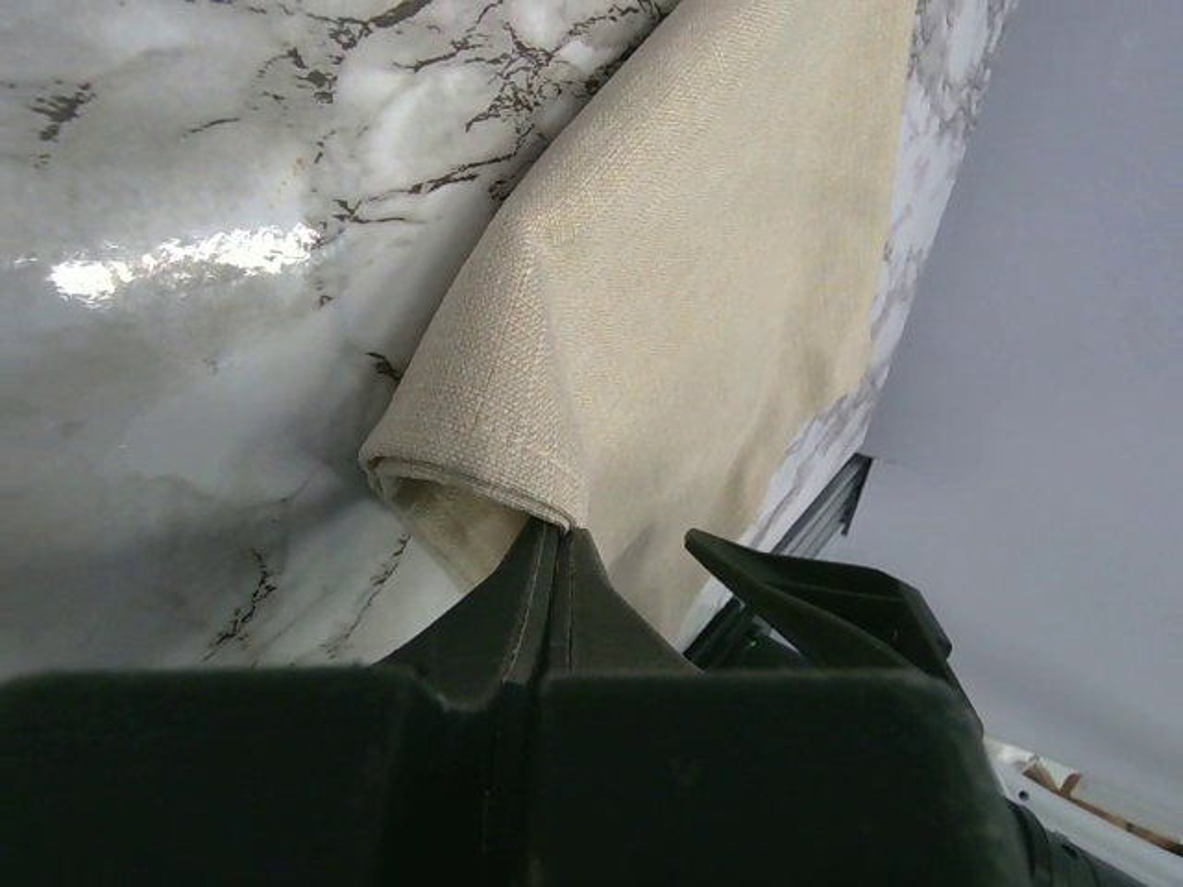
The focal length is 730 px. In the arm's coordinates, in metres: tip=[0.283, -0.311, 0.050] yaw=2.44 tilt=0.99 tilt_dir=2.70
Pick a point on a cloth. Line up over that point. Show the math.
Cloth: pixel (658, 305)
Spot straight below the gripper: (491, 507)
Offset right in the image ≈ 0.082 m
Offset up in the image ≈ 0.013 m
Image right, in the arm's axes = (cos(yaw), sin(yaw)) = (cos(2.44), sin(2.44)) = (-0.764, 0.645)
Image up, in the arm's axes = (-sin(yaw), cos(yaw)) = (-0.645, -0.764)
Move = offset right × image right + offset up × image up = 0.082 × (-0.764, 0.645) + 0.013 × (-0.645, -0.764) = (-0.071, 0.043) m
New position = tip + move = (0.283, -0.311) + (-0.071, 0.043) = (0.212, -0.268) m
Distance to move = √((-0.071)² + 0.043²) = 0.083 m
Already lined up (within 0.02 m)? 0.083 ≥ 0.02, so no
